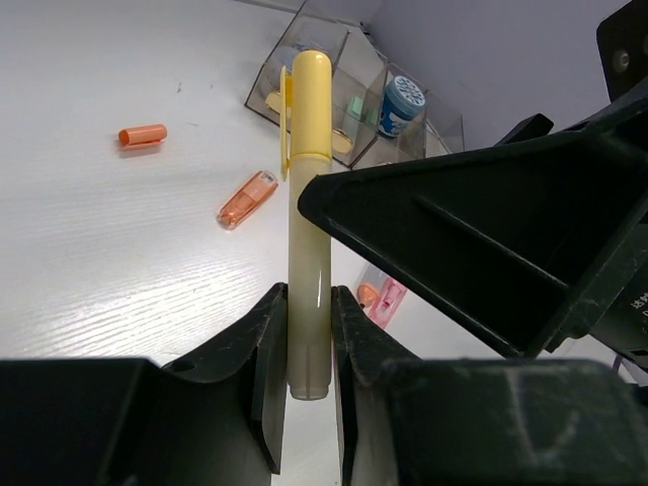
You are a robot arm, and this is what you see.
Question: Does the orange highlighter at (259, 187) stretch wider than 7 centimeters?
Answer: no

Question: Who's farther from the camera here, the pink highlighter at (383, 309) or the orange cap at (138, 137)? Answer in a sentence.
Answer: The pink highlighter is further.

Question: Estimate how far from the lens the orange highlighter at (259, 187) is. Tell me briefly.
Answer: Around 41.1 centimeters.

